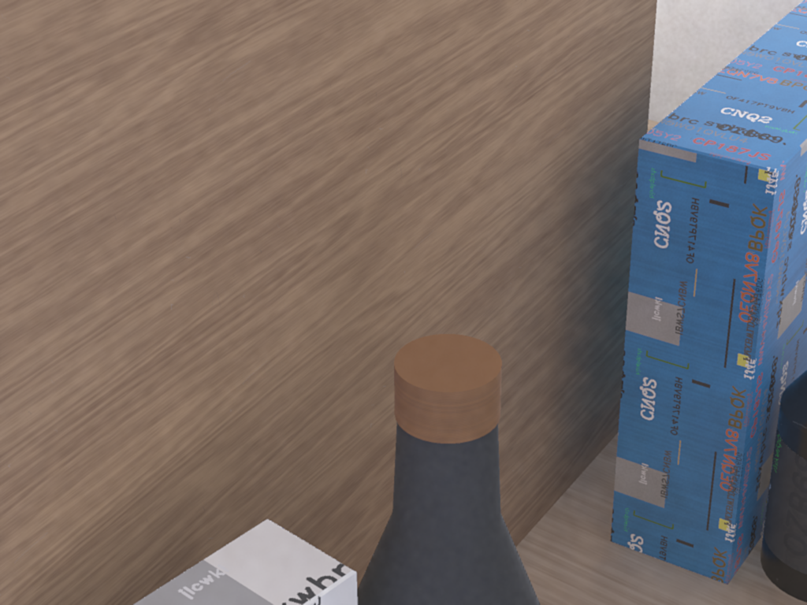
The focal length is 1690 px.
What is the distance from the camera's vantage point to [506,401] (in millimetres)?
709

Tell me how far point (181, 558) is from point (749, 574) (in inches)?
12.44

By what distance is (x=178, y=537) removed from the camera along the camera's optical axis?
51.9 cm

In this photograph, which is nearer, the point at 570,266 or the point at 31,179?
the point at 31,179

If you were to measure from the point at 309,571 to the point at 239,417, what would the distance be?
75 mm

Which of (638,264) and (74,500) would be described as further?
(638,264)

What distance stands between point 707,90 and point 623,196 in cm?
7.7

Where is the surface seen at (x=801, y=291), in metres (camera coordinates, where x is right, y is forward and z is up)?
(0.167, 0.711, 0.005)

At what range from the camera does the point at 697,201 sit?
66.1 cm

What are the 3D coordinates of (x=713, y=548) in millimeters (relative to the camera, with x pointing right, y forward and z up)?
(135, 734, -107)

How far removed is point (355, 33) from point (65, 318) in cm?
14.3

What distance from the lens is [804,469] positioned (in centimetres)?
70.0

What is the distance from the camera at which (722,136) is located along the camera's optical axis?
662 mm

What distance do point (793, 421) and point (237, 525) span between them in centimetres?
26.4

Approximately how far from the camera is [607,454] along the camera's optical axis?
823 millimetres

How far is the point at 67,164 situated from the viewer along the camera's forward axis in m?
0.427

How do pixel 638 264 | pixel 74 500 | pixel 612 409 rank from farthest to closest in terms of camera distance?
pixel 612 409, pixel 638 264, pixel 74 500

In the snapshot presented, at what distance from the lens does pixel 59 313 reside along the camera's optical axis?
17.35 inches

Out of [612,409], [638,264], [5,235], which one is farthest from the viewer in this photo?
[612,409]

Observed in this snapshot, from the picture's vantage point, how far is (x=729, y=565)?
733mm

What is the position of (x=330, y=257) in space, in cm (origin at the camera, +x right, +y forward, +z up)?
(-2.4, 55.2, 1.5)

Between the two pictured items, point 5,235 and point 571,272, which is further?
point 571,272

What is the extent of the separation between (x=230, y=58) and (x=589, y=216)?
0.290 m
